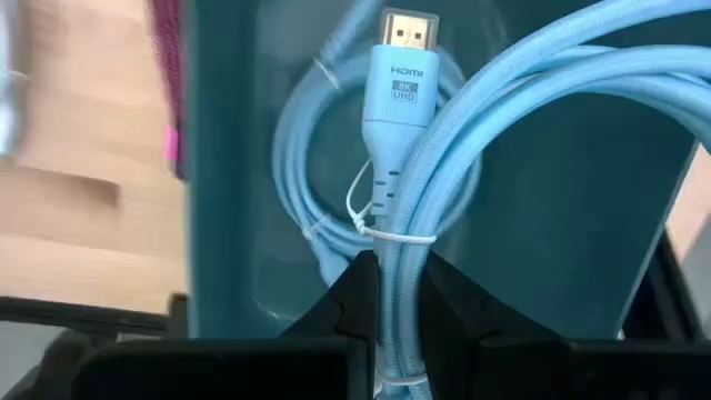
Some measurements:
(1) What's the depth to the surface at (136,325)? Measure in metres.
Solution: 0.249 metres
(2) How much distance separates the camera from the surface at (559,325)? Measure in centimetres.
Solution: 18.0 centimetres
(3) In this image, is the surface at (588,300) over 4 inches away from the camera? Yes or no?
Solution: Yes
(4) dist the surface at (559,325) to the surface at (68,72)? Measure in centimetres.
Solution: 29.5 centimetres
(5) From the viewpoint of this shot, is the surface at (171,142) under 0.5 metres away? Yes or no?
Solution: Yes
